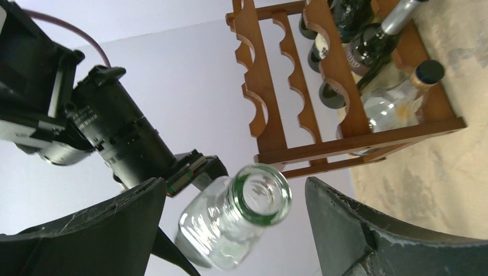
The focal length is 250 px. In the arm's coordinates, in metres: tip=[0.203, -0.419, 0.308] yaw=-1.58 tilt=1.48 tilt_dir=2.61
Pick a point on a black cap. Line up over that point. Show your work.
Black cap: pixel (429, 71)
Going straight down, the gripper lands: right of the image
Offset right in the image ≈ -0.024 m
Offset up in the image ≈ -0.159 m
Image right, in the arm's axes = (cos(yaw), sin(yaw)) = (cos(-1.58), sin(-1.58)) = (-0.009, -1.000)
Image up, in the arm's axes = (-sin(yaw), cos(yaw)) = (1.000, -0.009)
Move = offset right × image right + offset up × image up = -0.024 × (-0.009, -1.000) + (-0.159) × (1.000, -0.009) = (-0.159, 0.025) m
Goal = tip + move = (0.203, -0.419) + (-0.159, 0.025) = (0.044, -0.394) m
Distance to move = √((-0.159)² + 0.025²) = 0.161 m
Already lined up (within 0.02 m)? 0.161 ≥ 0.02, so no
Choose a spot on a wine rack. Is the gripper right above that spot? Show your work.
Wine rack: pixel (442, 123)
Going straight down, the gripper lands: right of the image
Offset right in the image ≈ 0.046 m (measured parallel to the ground, though from here the point appears left of the landing spot)
Offset up in the image ≈ -0.167 m
Image right, in the arm's axes = (cos(yaw), sin(yaw)) = (cos(-1.58), sin(-1.58)) = (-0.009, -1.000)
Image up, in the arm's axes = (-sin(yaw), cos(yaw)) = (1.000, -0.009)
Move = offset right × image right + offset up × image up = 0.046 × (-0.009, -1.000) + (-0.167) × (1.000, -0.009) = (-0.167, -0.044) m
Goal = tip + move = (0.203, -0.419) + (-0.167, -0.044) = (0.036, -0.463) m
Distance to move = √((-0.167)² + (-0.044)²) = 0.173 m
Lined up (within 0.02 m)? 0.173 ≥ 0.02, so no
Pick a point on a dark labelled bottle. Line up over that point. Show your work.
Dark labelled bottle: pixel (353, 11)
Going straight down, the gripper lands: right of the image
Offset right in the image ≈ -0.121 m
Offset up in the image ≈ -0.327 m
Image right, in the arm's axes = (cos(yaw), sin(yaw)) = (cos(-1.58), sin(-1.58)) = (-0.009, -1.000)
Image up, in the arm's axes = (-sin(yaw), cos(yaw)) = (1.000, -0.009)
Move = offset right × image right + offset up × image up = -0.121 × (-0.009, -1.000) + (-0.327) × (1.000, -0.009) = (-0.326, 0.124) m
Goal = tip + move = (0.203, -0.419) + (-0.326, 0.124) = (-0.123, -0.295) m
Distance to move = √((-0.326)² + 0.124²) = 0.349 m
Already lined up (within 0.02 m)? 0.349 ≥ 0.02, so no
